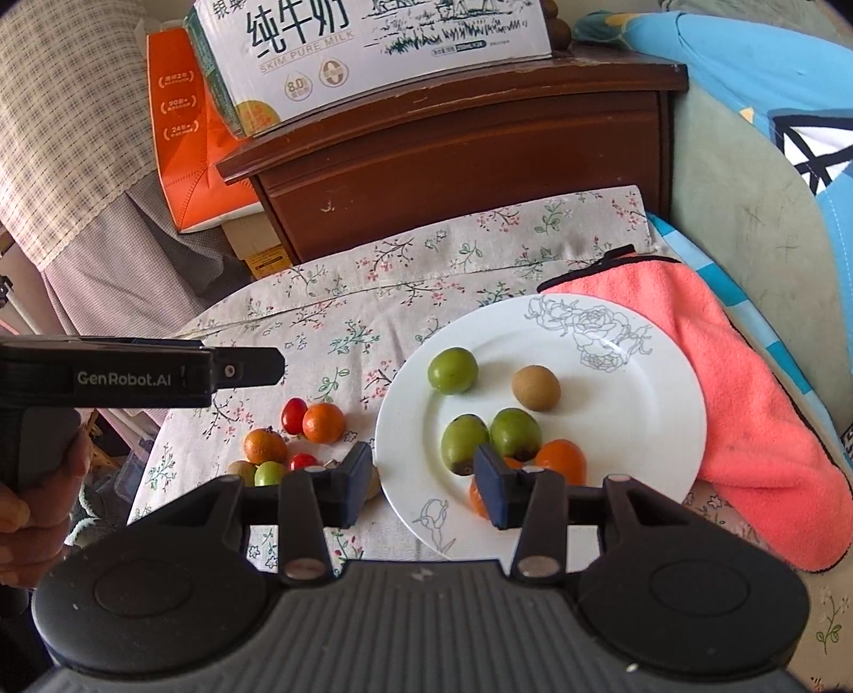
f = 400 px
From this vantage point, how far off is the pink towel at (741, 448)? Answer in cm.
approx. 16.0 cm
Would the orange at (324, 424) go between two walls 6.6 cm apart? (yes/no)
yes
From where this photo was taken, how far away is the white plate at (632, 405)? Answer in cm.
approx. 21.4 cm
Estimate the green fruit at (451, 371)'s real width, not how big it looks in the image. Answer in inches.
approx. 1.3 in
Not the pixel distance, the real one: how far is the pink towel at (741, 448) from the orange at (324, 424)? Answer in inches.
approx. 10.3 in
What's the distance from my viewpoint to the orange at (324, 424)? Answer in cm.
approx. 26.0 cm
